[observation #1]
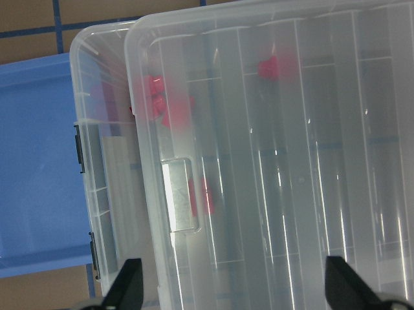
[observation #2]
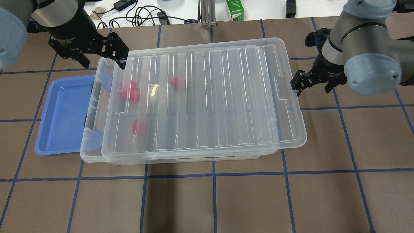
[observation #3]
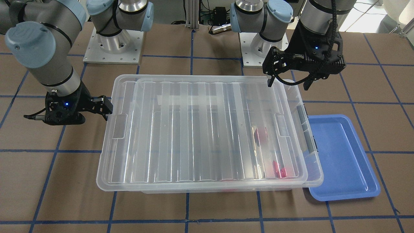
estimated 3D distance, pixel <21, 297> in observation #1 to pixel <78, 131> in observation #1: 363 mm
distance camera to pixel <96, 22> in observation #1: 478 mm
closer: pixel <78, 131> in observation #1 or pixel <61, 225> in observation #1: pixel <78, 131> in observation #1
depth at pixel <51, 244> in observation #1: 496 mm
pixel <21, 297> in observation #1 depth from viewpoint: 501 mm
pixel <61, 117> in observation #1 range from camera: 485 mm
